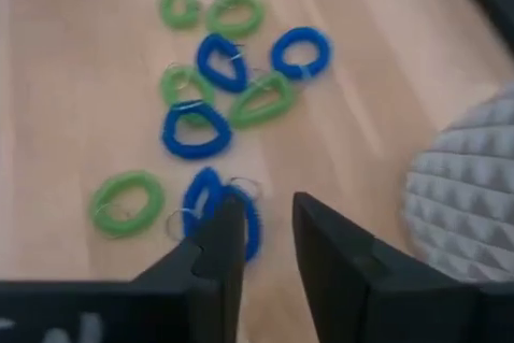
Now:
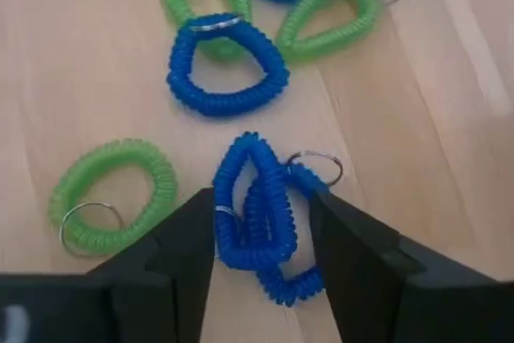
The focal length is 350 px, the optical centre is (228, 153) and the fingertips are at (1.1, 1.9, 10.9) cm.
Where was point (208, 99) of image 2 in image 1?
[183, 148]
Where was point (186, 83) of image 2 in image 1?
[171, 139]
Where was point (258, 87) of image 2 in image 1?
[214, 141]
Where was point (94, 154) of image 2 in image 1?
[115, 178]
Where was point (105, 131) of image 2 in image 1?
[123, 165]
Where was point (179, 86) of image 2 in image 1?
[167, 140]
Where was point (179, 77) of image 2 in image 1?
[167, 135]
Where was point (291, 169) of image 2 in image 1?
[231, 188]
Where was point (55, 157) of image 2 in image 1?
[94, 180]
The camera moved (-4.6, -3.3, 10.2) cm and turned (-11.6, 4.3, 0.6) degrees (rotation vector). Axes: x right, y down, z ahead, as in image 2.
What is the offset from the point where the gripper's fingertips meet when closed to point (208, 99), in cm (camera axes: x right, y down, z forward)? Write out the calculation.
In image 1: (183, 148)
Lens distortion: small
Without the rotation = (183, 148) rotated by (11.6, -4.3, -0.6) degrees = (154, 76)
Disparity in x = 154 - 208 = -54 px
Pixels from centre = 154 - 228 = -74 px
Depth = (focal length * move right - pixels from centre * move ahead) / disparity = (350 * (-4.6) - (-74) * 10.2) / (-54) = (-1610 - (-754.8)) / (-54) = -855.2 / (-54) = 15.8 cm
Right of the camera = (x - centre x) * depth / focal length = (208 - 228) * 15.8 / 350 = -0.9 cm
Down from the camera = (y - centre y) * depth / focal length = (99 - 153) * 15.8 / 350 = -2.4 cm
From the fingertips = (right, down, depth) - fingertips = (-0.9, -2.4, 15.8) - (1.1, 1.9, 10.9) = (-2.0, -4.3, 4.9) cm
Between the fingers? no
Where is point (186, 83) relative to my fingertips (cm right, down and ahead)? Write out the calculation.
In image 1: (171, 139)
Lens distortion: small
Without the rotation = (171, 139) rotated by (11.6, -4.3, -0.6) degrees = (141, 66)
Disparity in x = 141 - 186 = -45 px
Pixels from centre = 141 - 228 = -87 px
Depth = (focal length * move right - pixels from centre * move ahead) / disparity = (350 * (-4.6) - (-87) * 10.2) / (-45) = (-1610 - (-887.4)) / (-45) = -722.6 / (-45) = 16.1 cm
Right of the camera = (x - centre x) * depth / focal length = (186 - 228) * 16.1 / 350 = -1.9 cm
Down from the camera = (y - centre y) * depth / focal length = (83 - 153) * 16.1 / 350 = -3.2 cm
From the fingertips = (right, down, depth) - fingertips = (-1.9, -3.2, 16.1) - (1.1, 1.9, 10.9) = (-3.0, -5.1, 5.2) cm
Between the fingers? no
